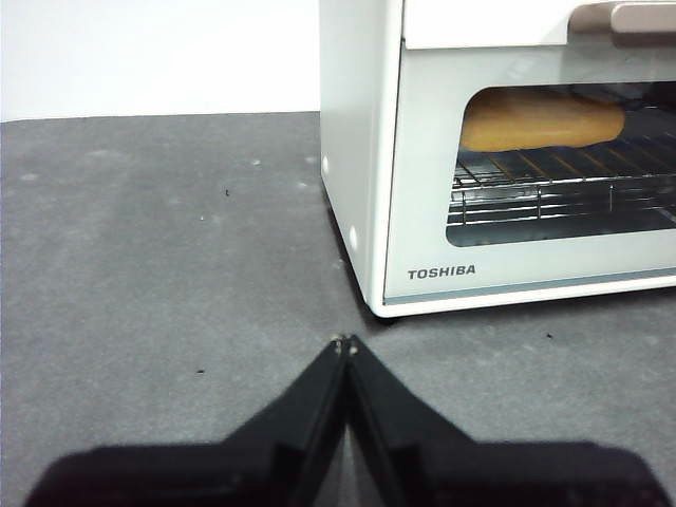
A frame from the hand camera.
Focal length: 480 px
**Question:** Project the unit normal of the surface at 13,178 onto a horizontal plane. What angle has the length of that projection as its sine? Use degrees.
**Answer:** 0 deg

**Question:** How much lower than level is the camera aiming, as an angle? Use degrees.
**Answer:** 33 deg

